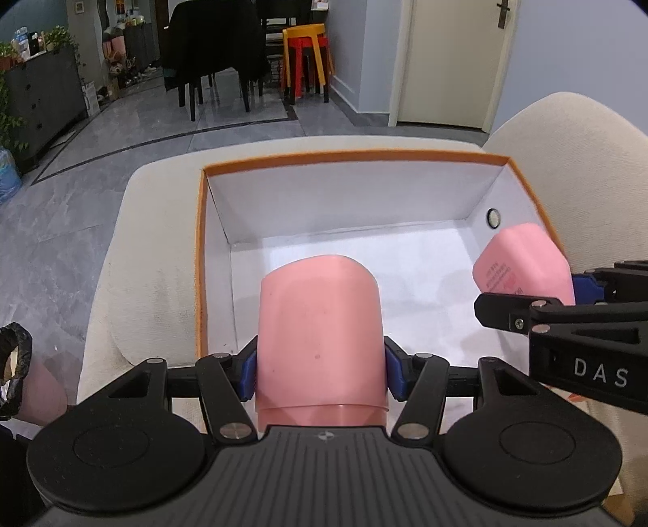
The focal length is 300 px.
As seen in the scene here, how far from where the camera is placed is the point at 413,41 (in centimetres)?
130.8

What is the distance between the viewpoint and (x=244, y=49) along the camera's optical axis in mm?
1423

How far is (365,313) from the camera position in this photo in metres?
0.122

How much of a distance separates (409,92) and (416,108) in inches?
5.01

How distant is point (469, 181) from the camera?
11.29 inches

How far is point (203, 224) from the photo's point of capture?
0.687ft

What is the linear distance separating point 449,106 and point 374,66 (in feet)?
1.958

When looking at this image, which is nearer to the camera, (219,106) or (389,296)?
(389,296)

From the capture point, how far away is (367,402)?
0.345 feet

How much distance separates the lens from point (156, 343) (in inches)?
11.72

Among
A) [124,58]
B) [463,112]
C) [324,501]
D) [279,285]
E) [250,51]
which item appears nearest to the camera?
[324,501]

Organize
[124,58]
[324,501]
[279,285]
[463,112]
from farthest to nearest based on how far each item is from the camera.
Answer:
[124,58]
[463,112]
[279,285]
[324,501]

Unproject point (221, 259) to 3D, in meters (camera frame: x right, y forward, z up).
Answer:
(-0.094, 0.261, 0.012)

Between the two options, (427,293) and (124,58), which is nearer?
(427,293)

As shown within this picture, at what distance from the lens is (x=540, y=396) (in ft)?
0.215

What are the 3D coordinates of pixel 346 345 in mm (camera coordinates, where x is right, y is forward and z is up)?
(7, 112, -27)

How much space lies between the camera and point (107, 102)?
2.541 meters

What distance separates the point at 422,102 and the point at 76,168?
2.311 meters

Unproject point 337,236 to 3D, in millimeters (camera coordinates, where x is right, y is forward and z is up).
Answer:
(12, 328, 40)

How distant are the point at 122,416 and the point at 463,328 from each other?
0.998 feet

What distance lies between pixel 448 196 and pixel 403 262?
0.090 meters

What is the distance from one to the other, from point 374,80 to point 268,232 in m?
1.645

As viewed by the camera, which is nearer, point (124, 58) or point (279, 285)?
point (279, 285)
